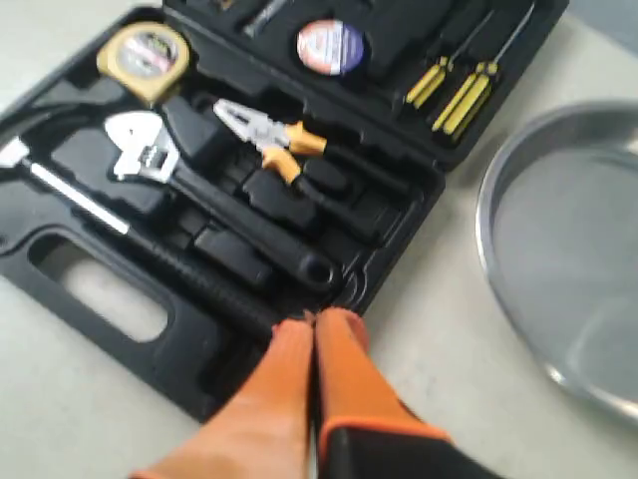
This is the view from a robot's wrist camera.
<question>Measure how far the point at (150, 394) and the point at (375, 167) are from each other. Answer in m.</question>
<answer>Estimated: 0.201 metres.</answer>
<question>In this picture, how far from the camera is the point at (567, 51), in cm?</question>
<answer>I'd say 43.7 centimetres.</answer>
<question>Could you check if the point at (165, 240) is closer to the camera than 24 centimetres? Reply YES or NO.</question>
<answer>NO</answer>
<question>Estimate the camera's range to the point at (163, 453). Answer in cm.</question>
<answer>That's 27.6 centimetres.</answer>
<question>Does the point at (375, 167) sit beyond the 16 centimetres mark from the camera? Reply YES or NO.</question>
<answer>YES</answer>
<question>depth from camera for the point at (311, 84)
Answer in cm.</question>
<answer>Somewhere near 35.8 centimetres.</answer>
